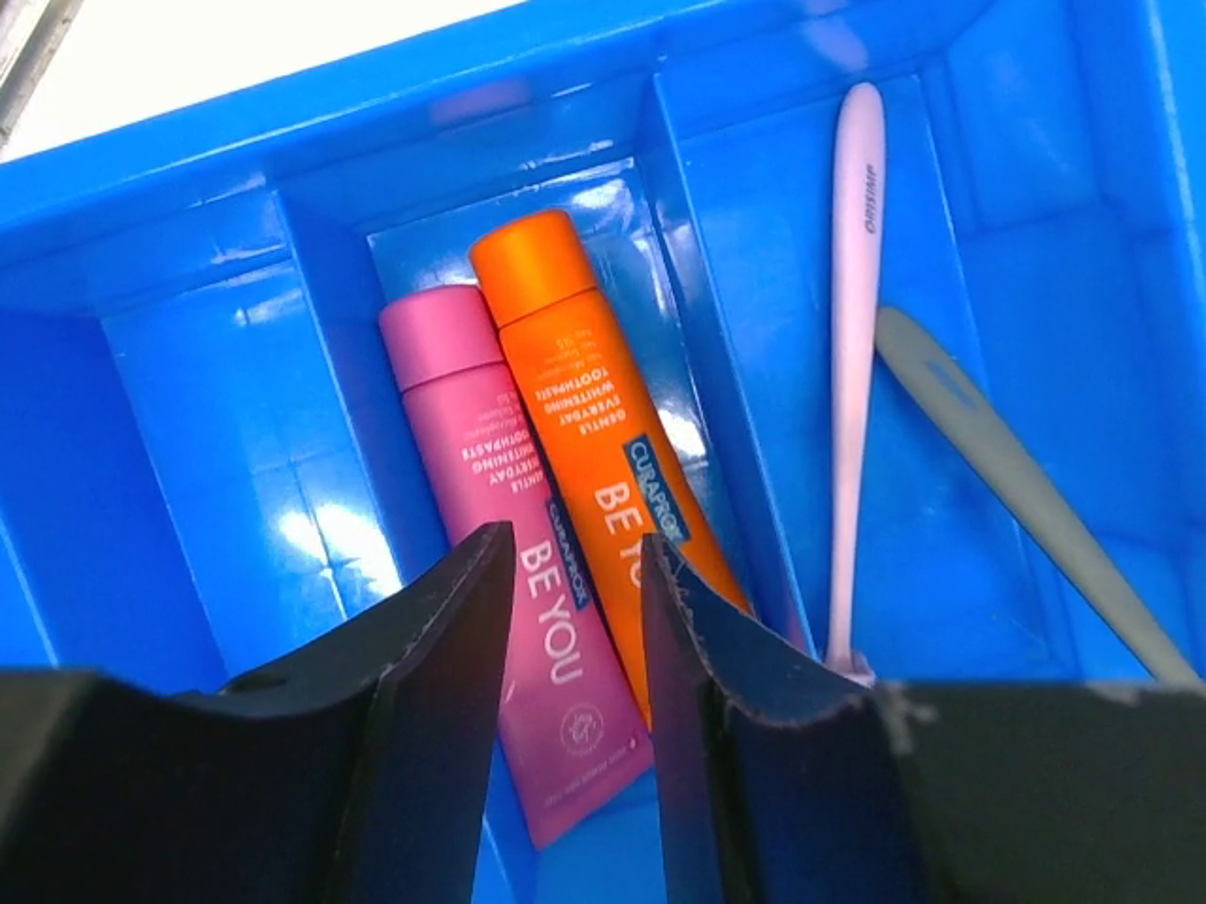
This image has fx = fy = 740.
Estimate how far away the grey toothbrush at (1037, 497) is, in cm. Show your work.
True size ≈ 1.2 cm
Opposite edges: (1016, 516), (1053, 484)
Size in pixels = sqrt((1053 - 1016)^2 + (516 - 484)^2) = 49 px
Depth = focal length * true size / size in pixels = 740 * 1.2 / 49 = 18.1 cm
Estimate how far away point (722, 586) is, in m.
0.20
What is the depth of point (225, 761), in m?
0.04
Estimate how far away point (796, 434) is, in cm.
22.0
